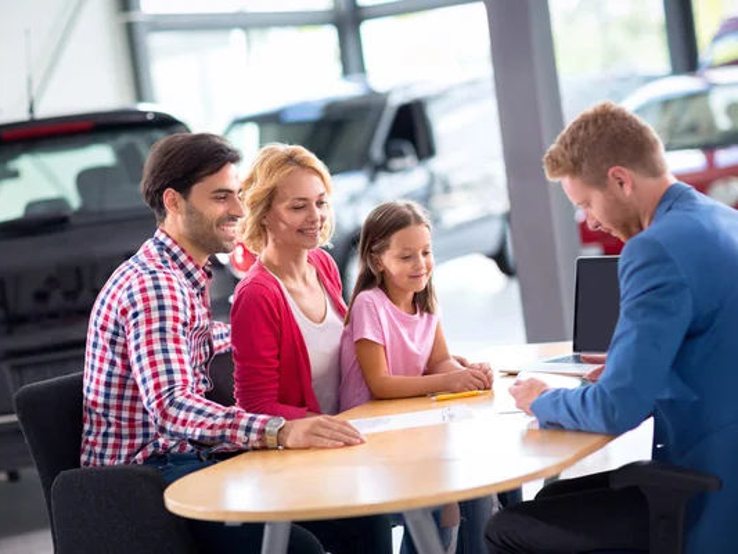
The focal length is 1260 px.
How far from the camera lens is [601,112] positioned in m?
2.52

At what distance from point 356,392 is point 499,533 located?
747mm

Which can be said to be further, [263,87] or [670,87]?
[263,87]

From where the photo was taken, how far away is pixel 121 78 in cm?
1162

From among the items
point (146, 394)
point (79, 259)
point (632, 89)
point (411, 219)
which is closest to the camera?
point (146, 394)

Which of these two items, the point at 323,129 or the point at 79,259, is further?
the point at 323,129

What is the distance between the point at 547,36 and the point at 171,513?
3055 millimetres

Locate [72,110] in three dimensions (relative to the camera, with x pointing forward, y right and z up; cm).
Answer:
(520, -122, 69)

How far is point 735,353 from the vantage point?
92.9 inches

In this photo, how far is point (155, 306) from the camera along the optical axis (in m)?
2.72

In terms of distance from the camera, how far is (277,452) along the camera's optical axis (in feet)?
8.57

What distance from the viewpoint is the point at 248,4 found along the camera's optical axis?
12759 mm

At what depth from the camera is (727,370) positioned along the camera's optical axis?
2361 mm

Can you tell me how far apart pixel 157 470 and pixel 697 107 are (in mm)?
6385

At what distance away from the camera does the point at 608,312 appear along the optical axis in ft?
10.8

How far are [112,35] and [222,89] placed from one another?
5.53 ft

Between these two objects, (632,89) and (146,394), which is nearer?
(146,394)

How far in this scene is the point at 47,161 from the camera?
5095 mm

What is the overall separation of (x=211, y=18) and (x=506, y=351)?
937cm

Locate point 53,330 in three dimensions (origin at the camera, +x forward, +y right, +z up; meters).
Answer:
(4.73, -1.18, -0.20)

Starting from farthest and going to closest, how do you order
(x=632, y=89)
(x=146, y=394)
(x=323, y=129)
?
(x=632, y=89), (x=323, y=129), (x=146, y=394)

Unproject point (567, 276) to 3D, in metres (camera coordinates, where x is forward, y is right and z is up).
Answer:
(5.06, 0.80, 0.00)

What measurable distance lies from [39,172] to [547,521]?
325 centimetres
